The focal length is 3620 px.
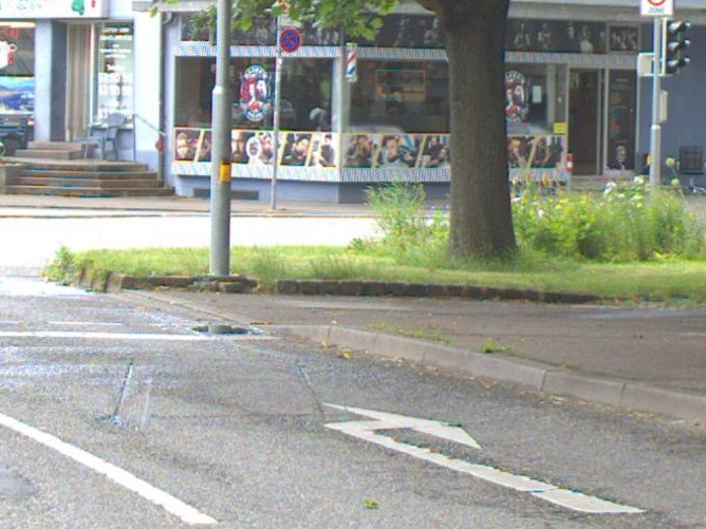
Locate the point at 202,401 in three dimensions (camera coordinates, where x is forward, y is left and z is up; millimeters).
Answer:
(17976, 749, -675)

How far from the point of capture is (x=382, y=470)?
48.8ft

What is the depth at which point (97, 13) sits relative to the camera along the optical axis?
226ft

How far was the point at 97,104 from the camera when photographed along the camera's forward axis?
69.2m

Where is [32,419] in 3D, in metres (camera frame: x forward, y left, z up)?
(16.80, 1.49, -0.72)

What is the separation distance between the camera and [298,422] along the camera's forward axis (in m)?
17.0

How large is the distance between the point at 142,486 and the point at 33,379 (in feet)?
16.9

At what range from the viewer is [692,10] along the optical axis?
60.3m

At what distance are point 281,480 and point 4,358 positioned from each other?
6.58m

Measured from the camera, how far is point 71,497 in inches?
537

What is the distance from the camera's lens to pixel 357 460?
49.5 ft

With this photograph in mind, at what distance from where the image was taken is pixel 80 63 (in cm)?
6915

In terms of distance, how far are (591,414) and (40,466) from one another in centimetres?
387

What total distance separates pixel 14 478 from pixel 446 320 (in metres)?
10.8

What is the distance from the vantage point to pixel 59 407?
17.5 metres

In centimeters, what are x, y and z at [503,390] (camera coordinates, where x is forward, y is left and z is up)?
(1919, -79, -66)

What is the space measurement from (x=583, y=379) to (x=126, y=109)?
1968 inches

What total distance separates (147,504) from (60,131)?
56.4 meters
